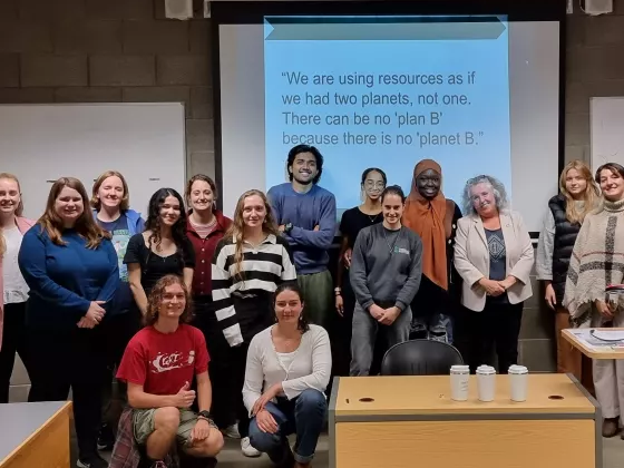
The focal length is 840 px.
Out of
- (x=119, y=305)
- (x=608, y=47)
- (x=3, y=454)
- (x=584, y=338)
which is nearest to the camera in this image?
(x=3, y=454)

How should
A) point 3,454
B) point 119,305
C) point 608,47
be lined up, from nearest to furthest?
point 3,454 → point 119,305 → point 608,47

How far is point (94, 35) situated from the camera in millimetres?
5395

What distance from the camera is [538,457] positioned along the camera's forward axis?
317 centimetres

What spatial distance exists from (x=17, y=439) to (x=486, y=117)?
3.47 meters

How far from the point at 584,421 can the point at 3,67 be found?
4107mm

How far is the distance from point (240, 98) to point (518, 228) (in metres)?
1.92

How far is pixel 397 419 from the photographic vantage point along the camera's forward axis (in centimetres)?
319

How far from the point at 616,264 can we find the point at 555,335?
1.02 meters

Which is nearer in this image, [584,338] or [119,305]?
[584,338]

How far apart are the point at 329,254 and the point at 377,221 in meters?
0.37

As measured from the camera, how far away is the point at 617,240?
4.43 m

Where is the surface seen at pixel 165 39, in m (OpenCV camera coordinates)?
(-0.93, -1.24, 5.39)

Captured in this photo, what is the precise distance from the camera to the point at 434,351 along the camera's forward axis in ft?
12.8

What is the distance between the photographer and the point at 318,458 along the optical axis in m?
4.48

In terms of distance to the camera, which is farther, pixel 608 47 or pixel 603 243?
pixel 608 47

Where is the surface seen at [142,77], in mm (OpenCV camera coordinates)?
(-1076, -1002, 5409)

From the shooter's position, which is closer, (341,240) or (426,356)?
(426,356)

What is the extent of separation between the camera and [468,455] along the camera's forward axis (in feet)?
10.4

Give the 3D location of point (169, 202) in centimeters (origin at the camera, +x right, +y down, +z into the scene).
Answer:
(-74, -17, 452)

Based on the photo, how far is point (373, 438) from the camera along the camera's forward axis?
3214 mm

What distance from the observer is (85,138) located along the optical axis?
5407 millimetres

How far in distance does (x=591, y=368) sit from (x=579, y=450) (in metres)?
2.01
